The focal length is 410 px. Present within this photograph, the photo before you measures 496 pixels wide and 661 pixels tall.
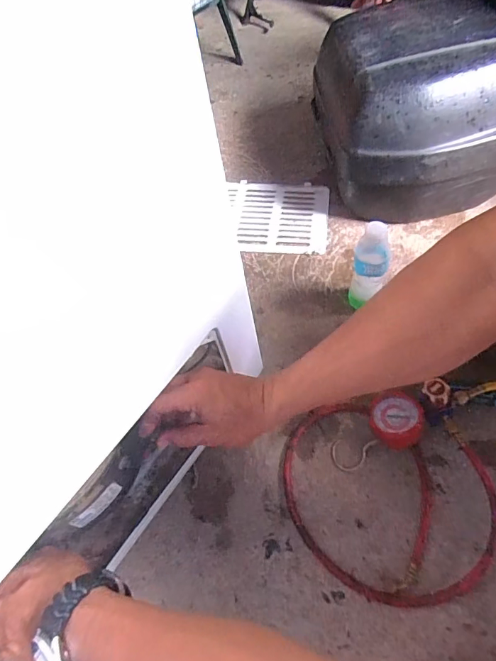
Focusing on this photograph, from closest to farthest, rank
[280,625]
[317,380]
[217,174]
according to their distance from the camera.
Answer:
[317,380], [280,625], [217,174]

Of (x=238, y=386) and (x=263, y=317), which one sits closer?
(x=238, y=386)

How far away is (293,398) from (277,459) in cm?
26.2

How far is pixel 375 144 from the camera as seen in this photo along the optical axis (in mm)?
642

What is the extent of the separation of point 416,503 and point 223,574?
0.27 meters

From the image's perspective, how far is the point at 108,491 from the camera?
0.51m

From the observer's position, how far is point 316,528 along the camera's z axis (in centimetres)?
57.4

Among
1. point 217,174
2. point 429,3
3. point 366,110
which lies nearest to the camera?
point 366,110

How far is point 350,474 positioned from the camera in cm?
60.3

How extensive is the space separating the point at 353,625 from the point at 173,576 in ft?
0.76

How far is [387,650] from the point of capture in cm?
50.1

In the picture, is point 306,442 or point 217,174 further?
point 217,174

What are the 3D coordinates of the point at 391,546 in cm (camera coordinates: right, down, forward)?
(18.7, 27.6, 54.8)

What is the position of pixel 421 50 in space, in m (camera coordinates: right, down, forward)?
(0.281, -0.453, 0.616)

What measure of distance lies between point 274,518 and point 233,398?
269 millimetres

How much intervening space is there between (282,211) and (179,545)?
0.65 m

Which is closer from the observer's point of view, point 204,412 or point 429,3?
point 204,412

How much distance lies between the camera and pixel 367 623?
0.52 metres

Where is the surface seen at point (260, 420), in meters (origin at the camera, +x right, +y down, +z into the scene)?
(0.013, 0.085, 0.409)

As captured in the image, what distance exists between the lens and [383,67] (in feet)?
2.03

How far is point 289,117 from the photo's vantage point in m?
1.07

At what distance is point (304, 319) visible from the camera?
0.73 meters

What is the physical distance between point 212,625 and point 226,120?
1.09 meters
